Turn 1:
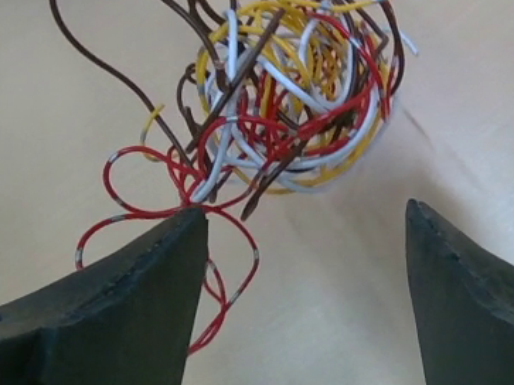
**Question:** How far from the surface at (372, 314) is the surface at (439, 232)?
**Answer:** 0.121 metres.

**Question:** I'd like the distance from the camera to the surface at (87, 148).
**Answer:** 0.343 metres.

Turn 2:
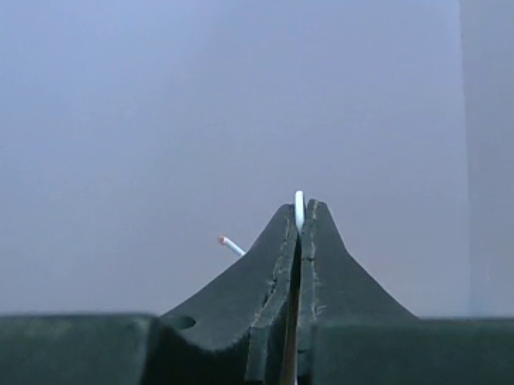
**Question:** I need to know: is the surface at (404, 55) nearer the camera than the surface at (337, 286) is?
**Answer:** No.

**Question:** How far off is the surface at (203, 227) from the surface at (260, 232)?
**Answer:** 0.084 metres.

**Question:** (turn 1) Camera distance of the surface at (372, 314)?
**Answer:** 0.228 metres.

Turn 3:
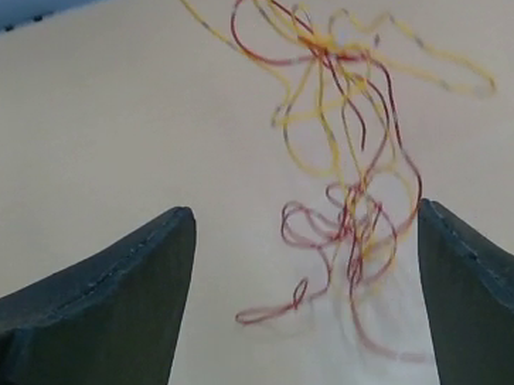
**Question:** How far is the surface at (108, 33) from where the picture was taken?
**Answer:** 0.524 metres.

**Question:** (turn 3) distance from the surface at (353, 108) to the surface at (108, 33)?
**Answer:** 0.251 metres.

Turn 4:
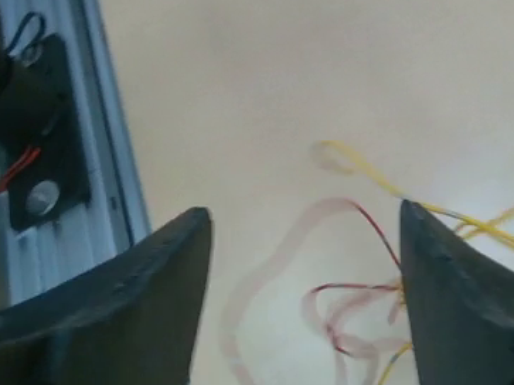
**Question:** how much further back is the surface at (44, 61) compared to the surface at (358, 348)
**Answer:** 0.224 metres.

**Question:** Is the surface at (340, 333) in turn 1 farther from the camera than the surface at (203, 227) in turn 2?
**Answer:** No.

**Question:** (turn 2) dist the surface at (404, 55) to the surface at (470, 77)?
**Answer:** 0.122 metres.

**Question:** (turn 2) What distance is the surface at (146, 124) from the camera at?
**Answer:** 0.715 metres.

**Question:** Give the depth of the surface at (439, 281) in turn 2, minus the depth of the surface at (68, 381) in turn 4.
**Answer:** 0.888 metres.

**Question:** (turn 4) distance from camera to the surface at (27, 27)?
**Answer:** 0.589 metres.

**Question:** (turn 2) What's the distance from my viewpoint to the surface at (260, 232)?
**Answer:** 0.813 metres.

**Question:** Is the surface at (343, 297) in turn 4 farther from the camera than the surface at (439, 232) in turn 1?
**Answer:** Yes.

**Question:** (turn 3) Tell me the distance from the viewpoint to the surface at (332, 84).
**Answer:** 0.430 metres.

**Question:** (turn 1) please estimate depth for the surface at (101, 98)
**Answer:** 0.353 metres.

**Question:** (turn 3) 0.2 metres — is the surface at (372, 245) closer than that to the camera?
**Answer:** No.

